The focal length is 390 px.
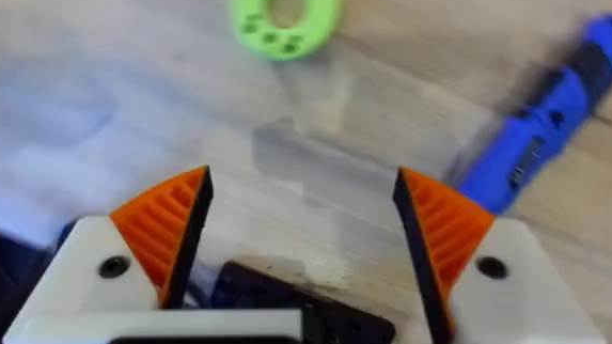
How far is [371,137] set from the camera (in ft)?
1.22

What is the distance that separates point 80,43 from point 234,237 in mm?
237

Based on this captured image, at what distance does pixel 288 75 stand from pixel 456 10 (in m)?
0.16

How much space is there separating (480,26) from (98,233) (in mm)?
334

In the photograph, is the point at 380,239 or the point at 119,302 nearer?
the point at 119,302

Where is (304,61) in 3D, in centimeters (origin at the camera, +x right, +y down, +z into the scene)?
(-0.1, -10.1, 35.3)

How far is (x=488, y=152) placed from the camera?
0.34 m

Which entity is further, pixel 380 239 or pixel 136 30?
pixel 380 239

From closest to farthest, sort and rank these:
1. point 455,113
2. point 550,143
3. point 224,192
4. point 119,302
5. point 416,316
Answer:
point 119,302 < point 550,143 < point 455,113 < point 224,192 < point 416,316

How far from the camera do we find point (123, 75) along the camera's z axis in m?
0.36

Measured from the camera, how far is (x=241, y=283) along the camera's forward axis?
0.41 meters

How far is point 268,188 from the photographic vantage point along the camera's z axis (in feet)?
1.28

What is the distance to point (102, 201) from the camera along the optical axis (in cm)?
39.9

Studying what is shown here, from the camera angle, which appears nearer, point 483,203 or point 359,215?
point 483,203

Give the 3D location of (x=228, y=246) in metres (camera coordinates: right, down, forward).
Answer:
(-0.082, 0.078, 0.410)

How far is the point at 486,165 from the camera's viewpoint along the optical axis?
341mm

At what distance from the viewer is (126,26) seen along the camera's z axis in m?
0.35

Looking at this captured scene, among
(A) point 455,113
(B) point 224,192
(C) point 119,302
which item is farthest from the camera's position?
(B) point 224,192

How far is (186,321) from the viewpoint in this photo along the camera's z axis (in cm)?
13.4

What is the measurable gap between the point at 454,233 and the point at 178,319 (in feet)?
0.33

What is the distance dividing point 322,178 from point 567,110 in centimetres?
21.5

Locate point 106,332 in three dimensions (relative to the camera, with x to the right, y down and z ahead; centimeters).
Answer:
(-6.6, 5.3, 12.8)

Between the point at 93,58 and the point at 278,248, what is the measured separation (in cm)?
25.6
